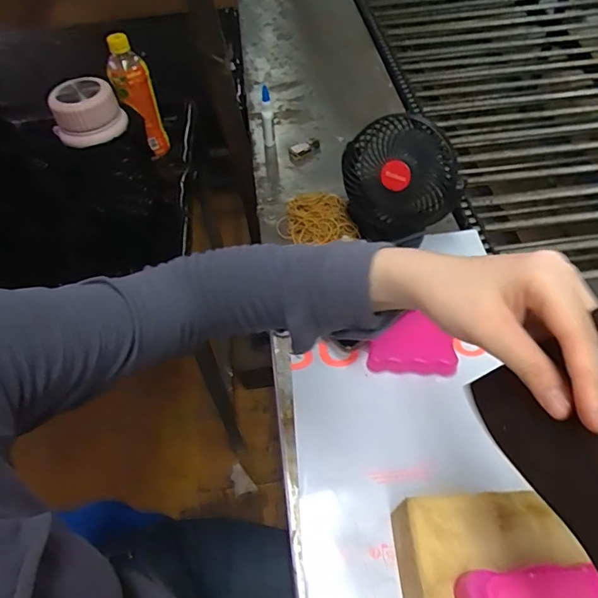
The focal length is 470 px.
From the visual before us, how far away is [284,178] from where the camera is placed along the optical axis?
800 mm

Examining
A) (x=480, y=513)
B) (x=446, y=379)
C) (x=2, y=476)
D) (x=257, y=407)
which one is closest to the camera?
(x=2, y=476)

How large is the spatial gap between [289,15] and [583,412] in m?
1.179

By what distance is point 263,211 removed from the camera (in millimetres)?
753

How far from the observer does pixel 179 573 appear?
521mm

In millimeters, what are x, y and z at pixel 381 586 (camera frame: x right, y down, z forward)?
(76, 267, 437)

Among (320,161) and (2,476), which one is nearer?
(2,476)

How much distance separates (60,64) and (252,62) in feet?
1.748

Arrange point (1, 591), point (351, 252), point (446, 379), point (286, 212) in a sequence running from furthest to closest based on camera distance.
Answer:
point (286, 212) → point (446, 379) → point (351, 252) → point (1, 591)

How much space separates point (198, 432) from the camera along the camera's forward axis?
1.315 meters

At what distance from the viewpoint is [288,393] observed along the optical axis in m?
0.557

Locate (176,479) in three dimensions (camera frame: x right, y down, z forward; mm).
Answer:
(-333, 492, 1284)

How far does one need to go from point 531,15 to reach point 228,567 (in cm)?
133.5

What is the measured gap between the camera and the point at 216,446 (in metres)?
1.301

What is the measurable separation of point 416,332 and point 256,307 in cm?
23.7

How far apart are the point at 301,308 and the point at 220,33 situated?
1.112 m

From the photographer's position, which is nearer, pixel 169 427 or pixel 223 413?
pixel 223 413

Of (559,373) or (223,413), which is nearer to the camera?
(559,373)

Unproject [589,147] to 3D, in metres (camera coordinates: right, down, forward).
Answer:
(0.523, -0.272, 0.847)

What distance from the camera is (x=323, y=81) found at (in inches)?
36.77

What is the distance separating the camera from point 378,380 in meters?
0.571

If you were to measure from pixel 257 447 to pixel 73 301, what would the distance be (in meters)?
1.027

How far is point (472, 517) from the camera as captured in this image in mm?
381
